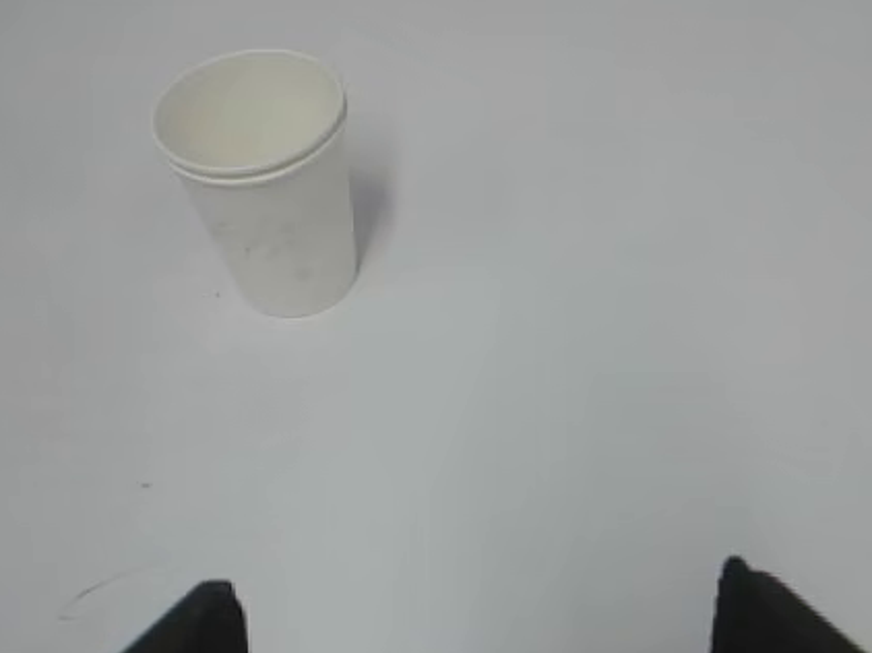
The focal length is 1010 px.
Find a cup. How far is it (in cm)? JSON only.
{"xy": [261, 180], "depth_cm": 36.2}
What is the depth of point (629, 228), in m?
0.456
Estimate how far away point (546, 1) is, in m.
0.568
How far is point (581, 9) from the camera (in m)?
0.560
